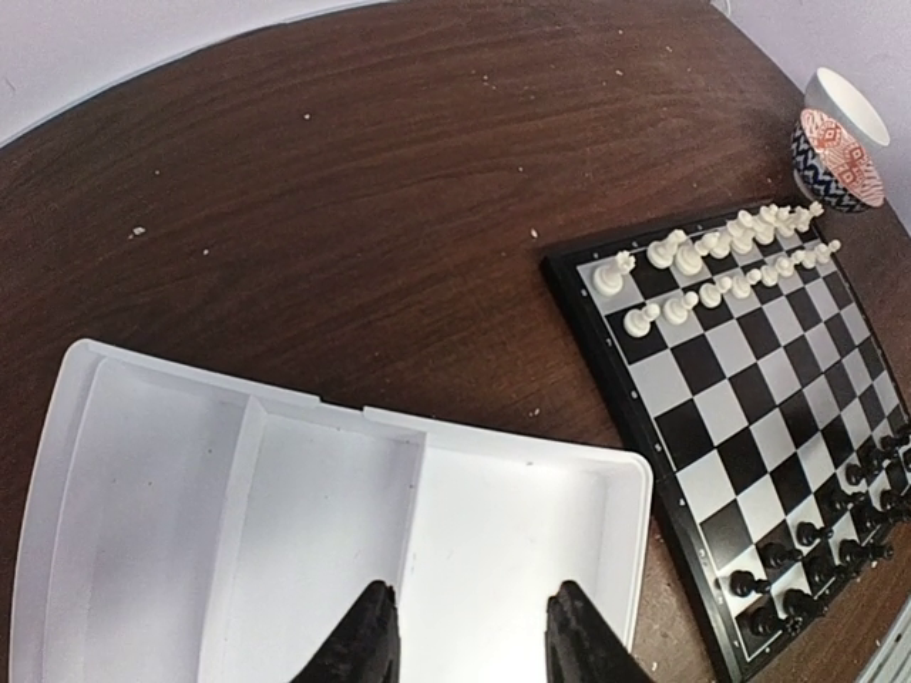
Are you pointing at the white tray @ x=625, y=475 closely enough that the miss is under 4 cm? No.
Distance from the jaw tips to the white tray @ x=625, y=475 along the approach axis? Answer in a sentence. Ignoring sideways offset, the white tray @ x=625, y=475 is ahead of the fingertips along the tool axis by 11.5 cm.
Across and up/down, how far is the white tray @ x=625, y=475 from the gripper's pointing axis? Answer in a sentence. The sideways and vertical offset from the gripper's axis to the white tray @ x=625, y=475 is 7.5 cm to the right and 5.8 cm down.
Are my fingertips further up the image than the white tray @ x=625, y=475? No.
